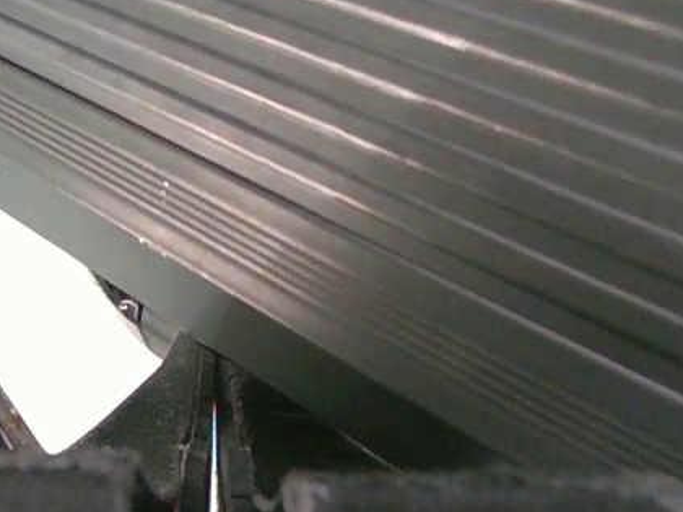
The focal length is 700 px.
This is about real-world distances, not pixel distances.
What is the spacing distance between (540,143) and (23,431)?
0.750ft

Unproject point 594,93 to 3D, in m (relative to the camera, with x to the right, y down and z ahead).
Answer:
(0.028, -0.018, 0.084)

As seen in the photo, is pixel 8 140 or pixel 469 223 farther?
pixel 8 140

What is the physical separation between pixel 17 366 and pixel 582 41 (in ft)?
0.663

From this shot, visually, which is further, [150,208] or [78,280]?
[78,280]

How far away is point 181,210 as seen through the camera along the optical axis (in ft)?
0.326

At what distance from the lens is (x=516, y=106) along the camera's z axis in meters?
0.086

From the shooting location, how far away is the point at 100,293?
0.664 ft

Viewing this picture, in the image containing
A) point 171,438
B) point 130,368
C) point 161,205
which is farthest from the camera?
point 130,368

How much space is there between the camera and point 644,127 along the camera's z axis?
0.269 ft

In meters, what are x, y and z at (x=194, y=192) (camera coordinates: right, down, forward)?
(-0.021, -0.009, 0.098)

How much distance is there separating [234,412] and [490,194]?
4.2 centimetres

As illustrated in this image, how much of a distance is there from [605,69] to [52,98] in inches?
3.10

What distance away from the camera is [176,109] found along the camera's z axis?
0.099 m

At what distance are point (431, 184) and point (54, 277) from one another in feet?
0.517

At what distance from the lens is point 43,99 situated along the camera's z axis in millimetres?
107

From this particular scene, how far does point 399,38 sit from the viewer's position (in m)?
0.089

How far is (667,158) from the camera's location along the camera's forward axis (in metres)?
0.081

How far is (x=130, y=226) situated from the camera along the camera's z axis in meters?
0.101

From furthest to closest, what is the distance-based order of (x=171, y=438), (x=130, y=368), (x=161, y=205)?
(x=130, y=368) → (x=161, y=205) → (x=171, y=438)

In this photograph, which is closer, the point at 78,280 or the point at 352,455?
the point at 352,455

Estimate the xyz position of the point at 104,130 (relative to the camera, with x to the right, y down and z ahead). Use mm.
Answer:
(-36, -19, 103)
